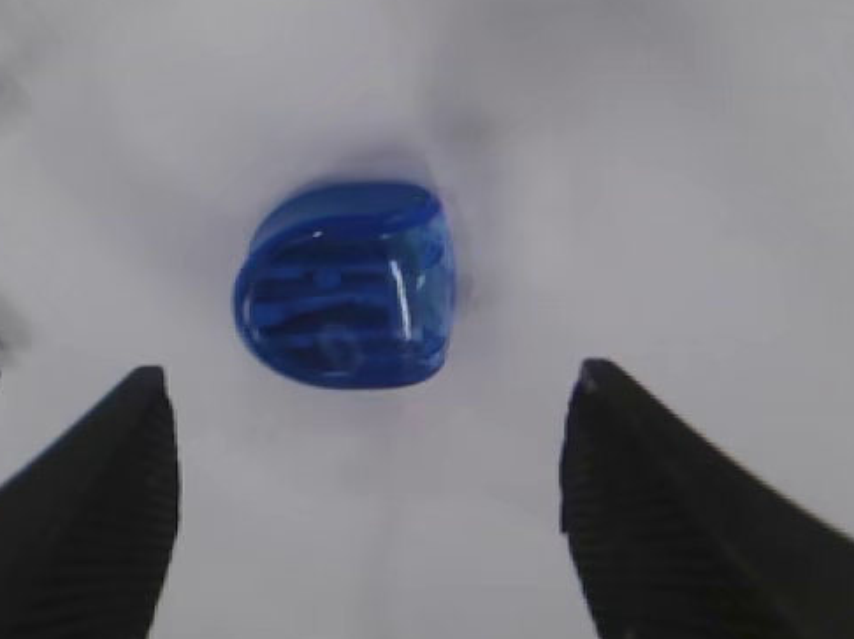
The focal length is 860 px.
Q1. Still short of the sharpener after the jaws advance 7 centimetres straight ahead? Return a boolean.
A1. False

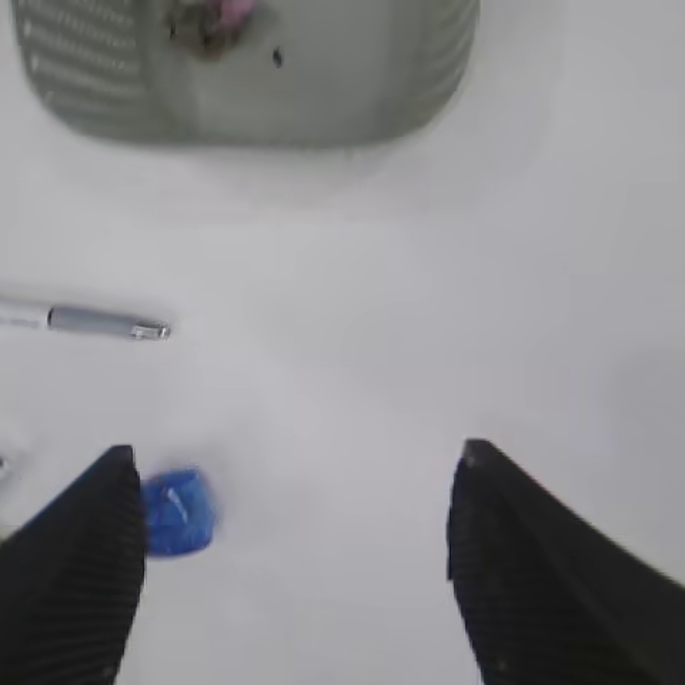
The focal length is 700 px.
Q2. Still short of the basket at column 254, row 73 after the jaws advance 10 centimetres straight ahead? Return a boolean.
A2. True

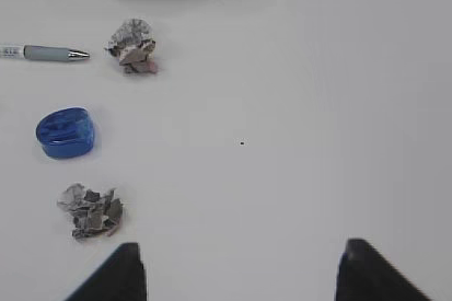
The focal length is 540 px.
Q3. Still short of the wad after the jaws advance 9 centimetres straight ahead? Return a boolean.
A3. True

